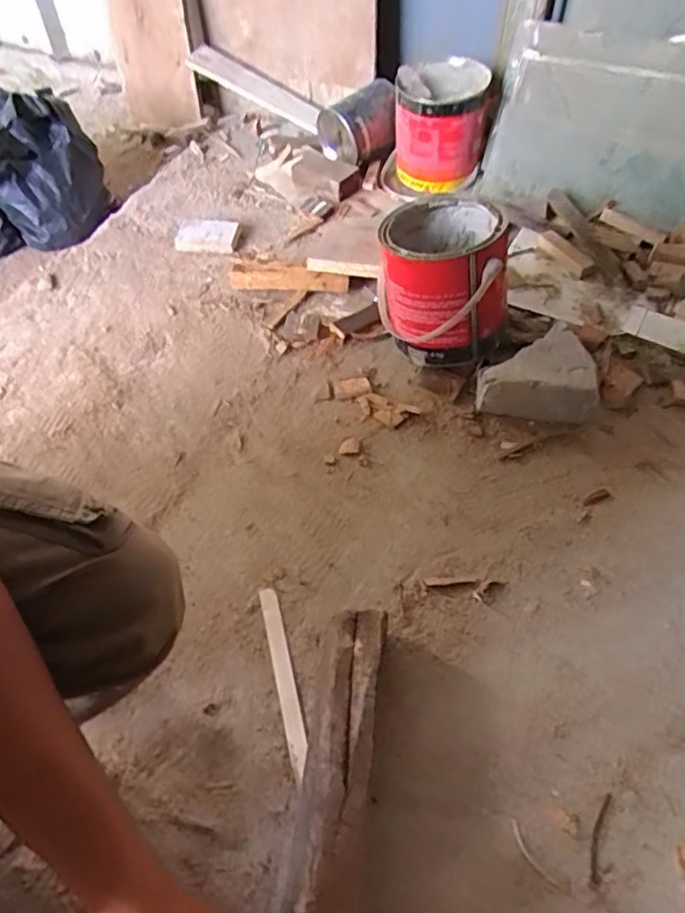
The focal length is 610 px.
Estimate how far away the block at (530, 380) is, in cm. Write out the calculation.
Edges: (476, 378), (597, 378)
Real size ≈ 15.1 cm
Apparent size = 597 − 476 = 121 px
Distance from the camera = focal length × real size / apparent size = 610 × 15.1 / 121 = 76.1 cm
